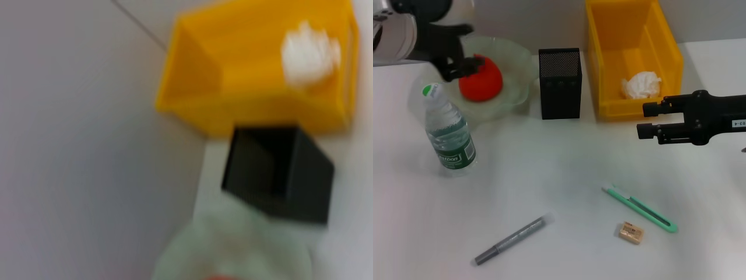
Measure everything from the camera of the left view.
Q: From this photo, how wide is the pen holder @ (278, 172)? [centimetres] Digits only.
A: 12
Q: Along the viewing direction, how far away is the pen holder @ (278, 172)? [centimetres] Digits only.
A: 45
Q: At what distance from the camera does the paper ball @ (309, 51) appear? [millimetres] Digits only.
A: 430
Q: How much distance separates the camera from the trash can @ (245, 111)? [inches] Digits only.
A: 16
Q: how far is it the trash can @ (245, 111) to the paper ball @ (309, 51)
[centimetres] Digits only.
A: 11
